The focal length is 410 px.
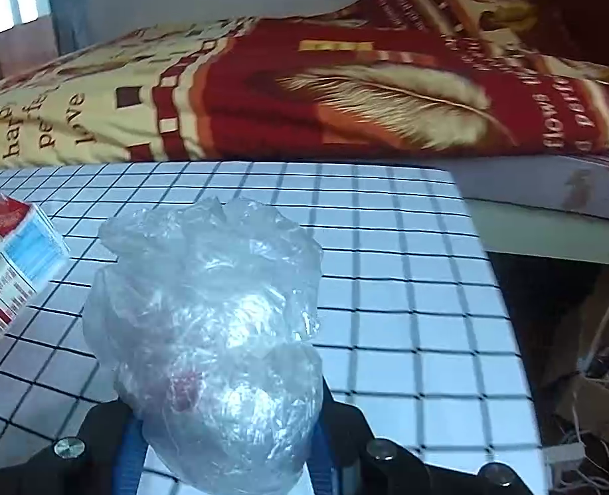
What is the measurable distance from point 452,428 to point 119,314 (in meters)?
0.217

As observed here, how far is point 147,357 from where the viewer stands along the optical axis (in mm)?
86

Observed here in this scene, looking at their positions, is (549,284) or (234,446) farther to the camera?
(549,284)

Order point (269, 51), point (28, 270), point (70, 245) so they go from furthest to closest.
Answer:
point (269, 51), point (70, 245), point (28, 270)

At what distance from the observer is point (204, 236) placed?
106 millimetres

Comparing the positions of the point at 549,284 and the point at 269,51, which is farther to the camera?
the point at 549,284

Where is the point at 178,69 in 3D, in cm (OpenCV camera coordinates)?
(-20.5, -31.3, 63.8)

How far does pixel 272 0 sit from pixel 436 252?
1.802 meters

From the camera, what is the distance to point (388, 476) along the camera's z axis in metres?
0.068

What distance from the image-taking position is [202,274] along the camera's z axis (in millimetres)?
96

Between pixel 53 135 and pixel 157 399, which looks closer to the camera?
pixel 157 399

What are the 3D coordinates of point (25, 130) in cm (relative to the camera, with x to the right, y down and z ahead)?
(-49.7, -22.5, 59.7)

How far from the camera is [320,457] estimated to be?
0.080 metres

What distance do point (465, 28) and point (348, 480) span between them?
1.372 meters

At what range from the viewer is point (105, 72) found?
70.2 cm

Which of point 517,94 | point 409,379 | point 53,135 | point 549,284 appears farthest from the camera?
point 549,284

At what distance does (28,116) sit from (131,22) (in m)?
1.572

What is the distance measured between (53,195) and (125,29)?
1786 millimetres

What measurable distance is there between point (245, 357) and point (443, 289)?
281mm

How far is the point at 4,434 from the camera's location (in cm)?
20.4

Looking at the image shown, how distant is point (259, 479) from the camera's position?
0.078 meters

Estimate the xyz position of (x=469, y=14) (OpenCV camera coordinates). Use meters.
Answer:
(0.571, -0.738, 1.091)

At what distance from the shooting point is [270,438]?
0.077 metres
